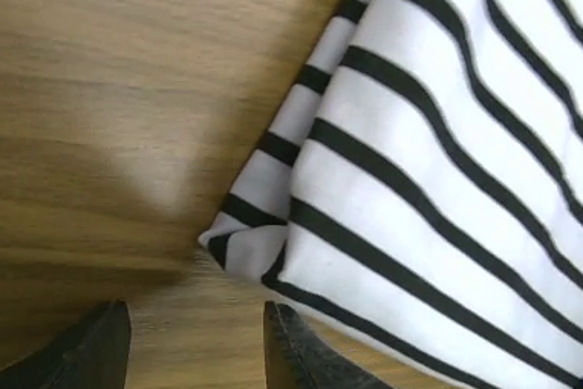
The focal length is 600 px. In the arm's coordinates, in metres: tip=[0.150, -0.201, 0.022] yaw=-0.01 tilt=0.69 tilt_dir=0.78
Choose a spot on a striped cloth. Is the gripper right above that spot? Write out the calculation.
Striped cloth: pixel (475, 166)
Where the gripper would land: (171, 294)
Offset right in the image ~ 0.085 m
Offset up in the image ~ 0.028 m
Image right, in the arm's axes = (cos(yaw), sin(yaw)) = (cos(-0.01), sin(-0.01)) = (1.000, -0.010)
Image up, in the arm's axes = (-sin(yaw), cos(yaw)) = (0.010, 1.000)
Move = offset right * image right + offset up * image up = 0.085 * (1.000, -0.010) + 0.028 * (0.010, 1.000) = (0.085, 0.027) m
Target = tip + move = (0.150, -0.201) + (0.085, 0.027) = (0.235, -0.174) m
Distance to move = sqrt(0.085**2 + 0.027**2) = 0.089 m
Lined up (within 0.02 m)? 0.089 >= 0.02, so no
